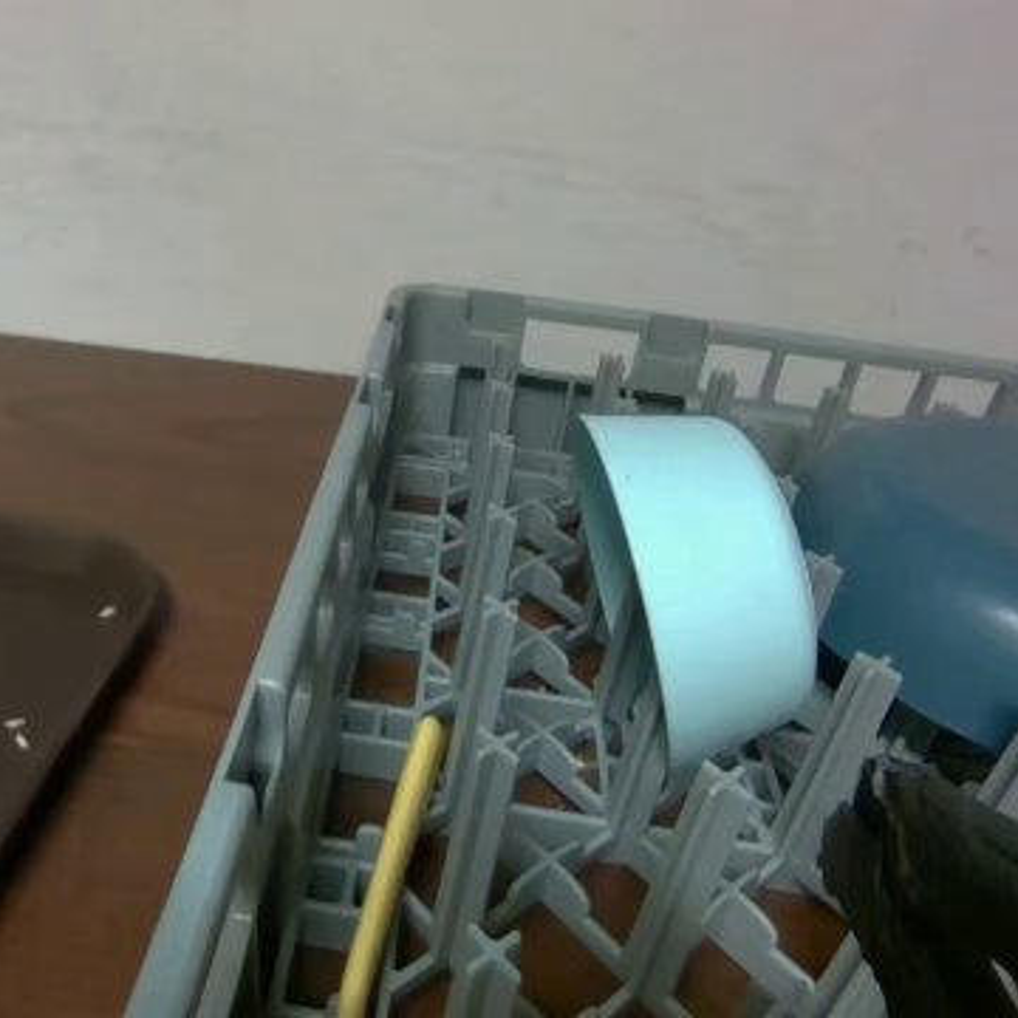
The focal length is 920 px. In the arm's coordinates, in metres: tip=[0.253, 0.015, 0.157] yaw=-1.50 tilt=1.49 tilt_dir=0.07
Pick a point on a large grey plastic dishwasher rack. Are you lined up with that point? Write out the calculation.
Large grey plastic dishwasher rack: at (445, 510)
Going straight down, the gripper lands: below the image
Offset right in the image ~ 0.042 m
Offset up in the image ~ 0.331 m
Image right, in the arm's axes = (cos(yaw), sin(yaw)) = (cos(-1.50), sin(-1.50)) = (0.071, -0.997)
Image up, in the arm's axes = (-sin(yaw), cos(yaw)) = (0.997, 0.071)
Move = offset right * image right + offset up * image up = 0.042 * (0.071, -0.997) + 0.331 * (0.997, 0.071) = (0.333, -0.018) m
Target = tip + move = (0.253, 0.015) + (0.333, -0.018) = (0.586, -0.003) m
Length of the move = sqrt(0.333**2 + (-0.018)**2) = 0.333 m
Lined up (within 0.02 m)? 0.333 >= 0.02, so no
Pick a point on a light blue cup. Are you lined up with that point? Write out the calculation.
Light blue cup: at (688, 521)
Going straight down, the gripper lands: below the image
Offset right in the image ~ 0.087 m
Offset up in the image ~ 0.151 m
Image right, in the arm's axes = (cos(yaw), sin(yaw)) = (cos(-1.50), sin(-1.50)) = (0.071, -0.997)
Image up, in the arm's axes = (-sin(yaw), cos(yaw)) = (0.997, 0.071)
Move = offset right * image right + offset up * image up = 0.087 * (0.071, -0.997) + 0.151 * (0.997, 0.071) = (0.157, -0.076) m
Target = tip + move = (0.253, 0.015) + (0.157, -0.076) = (0.410, -0.061) m
Length of the move = sqrt(0.157**2 + (-0.076)**2) = 0.174 m
Lined up (within 0.02 m)? 0.174 >= 0.02, so no
